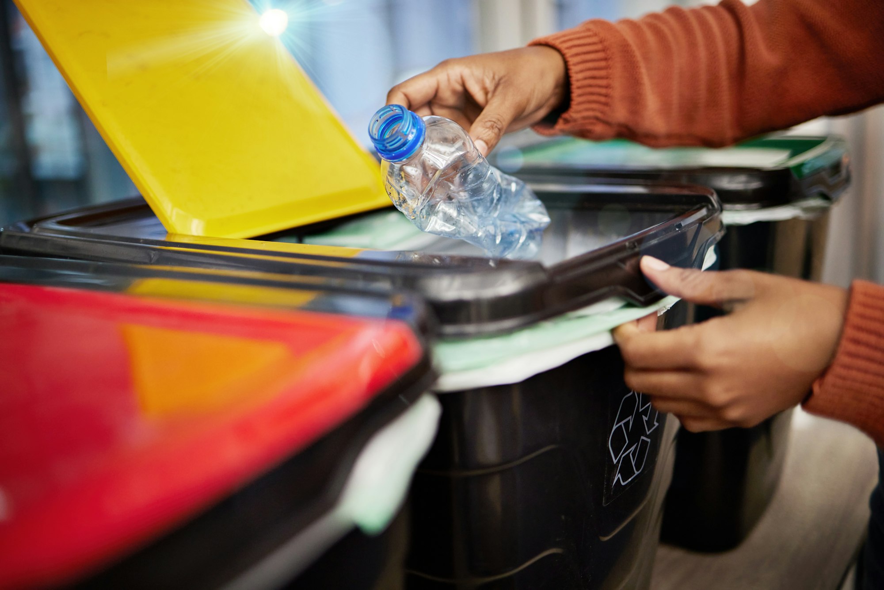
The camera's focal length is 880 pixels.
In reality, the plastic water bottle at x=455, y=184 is 64 millimetres wide.
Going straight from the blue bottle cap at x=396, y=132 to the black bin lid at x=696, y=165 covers 320 millimetres.
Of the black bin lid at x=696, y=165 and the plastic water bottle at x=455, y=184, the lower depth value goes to the plastic water bottle.
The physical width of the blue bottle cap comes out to 31 millimetres.
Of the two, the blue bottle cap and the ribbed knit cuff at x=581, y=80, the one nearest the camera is the blue bottle cap.
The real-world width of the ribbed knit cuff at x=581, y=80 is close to 80 millimetres.
